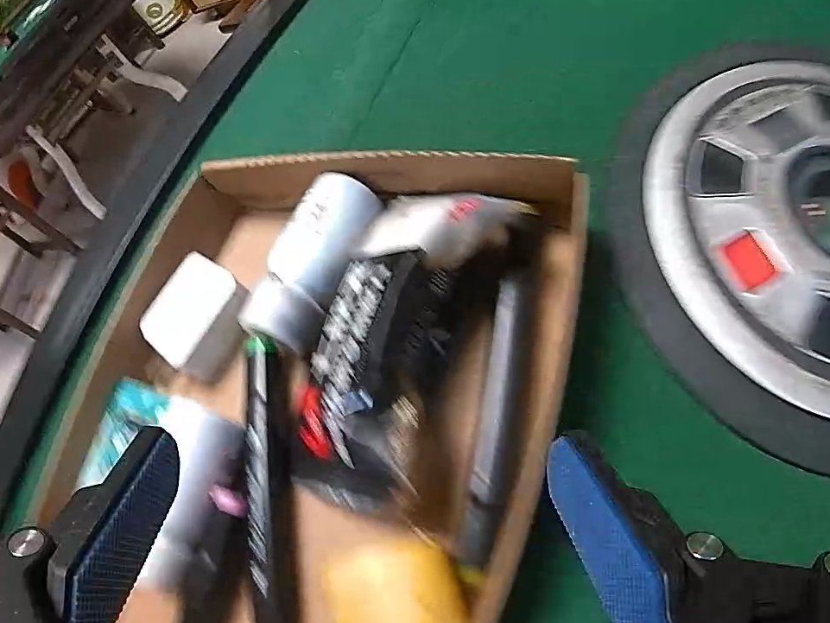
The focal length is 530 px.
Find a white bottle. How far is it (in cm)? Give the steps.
Position in the image: (308, 258)
Edges: (273, 338), (351, 178)
Apparent size = √((351 − 273)² + (338 − 178)²) = 178 px
True size ≈ 7.2 cm
Depth = focal length × true size / apparent size = 530 × 7.2 / 178 = 21.4 cm
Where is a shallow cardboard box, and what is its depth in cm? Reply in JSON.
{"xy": [231, 212], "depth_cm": 27.3}
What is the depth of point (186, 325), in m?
0.227
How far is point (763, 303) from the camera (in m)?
0.153
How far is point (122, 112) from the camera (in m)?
2.263
